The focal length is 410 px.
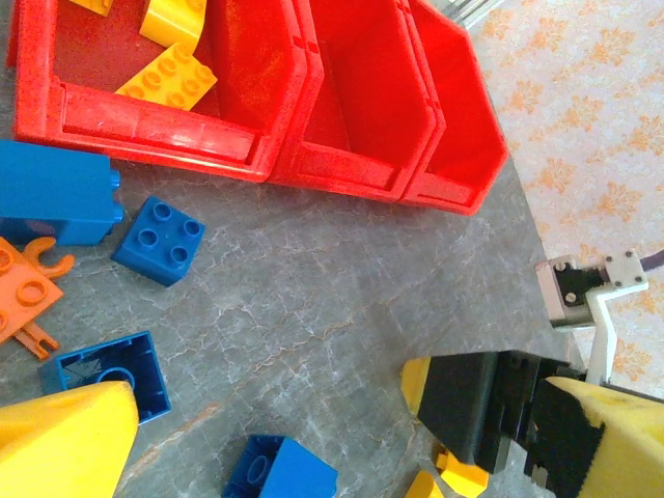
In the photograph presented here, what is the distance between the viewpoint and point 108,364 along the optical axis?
15.7 cm

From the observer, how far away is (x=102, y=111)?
172 millimetres

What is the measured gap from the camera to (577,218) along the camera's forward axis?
59.2cm

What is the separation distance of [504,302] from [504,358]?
10.23 inches

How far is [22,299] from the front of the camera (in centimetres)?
14.8

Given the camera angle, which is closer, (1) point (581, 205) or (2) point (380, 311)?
(2) point (380, 311)

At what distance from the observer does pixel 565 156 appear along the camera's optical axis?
0.61m

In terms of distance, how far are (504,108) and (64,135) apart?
67.8 cm

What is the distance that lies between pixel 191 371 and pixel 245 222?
9.4 cm

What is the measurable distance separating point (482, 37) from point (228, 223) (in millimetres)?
669

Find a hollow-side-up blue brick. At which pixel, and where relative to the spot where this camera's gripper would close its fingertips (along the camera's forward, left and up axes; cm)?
(109, 372), offset (5.2, 7.9, -0.9)

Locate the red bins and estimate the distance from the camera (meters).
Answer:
(353, 171), 0.278 meters

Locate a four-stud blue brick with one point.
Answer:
(159, 239)

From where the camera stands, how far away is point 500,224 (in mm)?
508

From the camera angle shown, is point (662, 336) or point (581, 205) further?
point (581, 205)

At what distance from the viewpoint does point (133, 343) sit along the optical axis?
0.16 metres

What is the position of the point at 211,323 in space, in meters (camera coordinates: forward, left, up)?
(0.218, 0.062, -0.039)

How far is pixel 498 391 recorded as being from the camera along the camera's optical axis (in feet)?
0.69

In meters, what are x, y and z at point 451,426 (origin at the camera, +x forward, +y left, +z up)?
(0.216, -0.066, -0.094)

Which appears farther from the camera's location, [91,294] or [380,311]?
[380,311]
